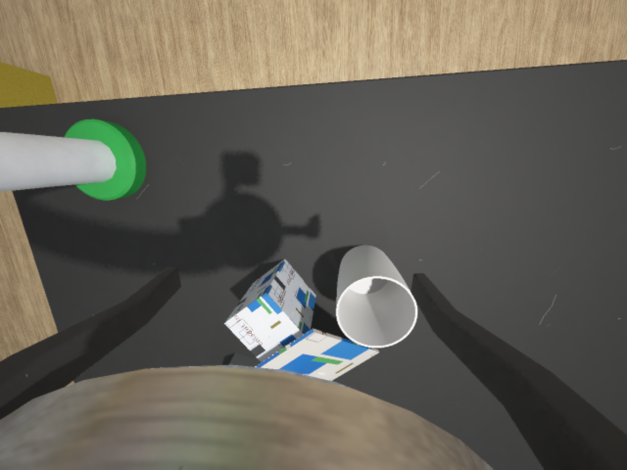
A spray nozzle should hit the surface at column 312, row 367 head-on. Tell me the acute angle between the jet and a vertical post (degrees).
40 deg
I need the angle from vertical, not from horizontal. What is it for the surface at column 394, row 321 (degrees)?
1 deg
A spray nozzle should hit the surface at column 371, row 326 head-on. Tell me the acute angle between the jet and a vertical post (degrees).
89 deg
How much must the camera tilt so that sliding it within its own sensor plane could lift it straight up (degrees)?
74 deg
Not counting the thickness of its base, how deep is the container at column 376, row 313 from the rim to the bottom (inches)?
3.7 inches
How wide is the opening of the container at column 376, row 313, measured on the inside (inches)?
2.6 inches
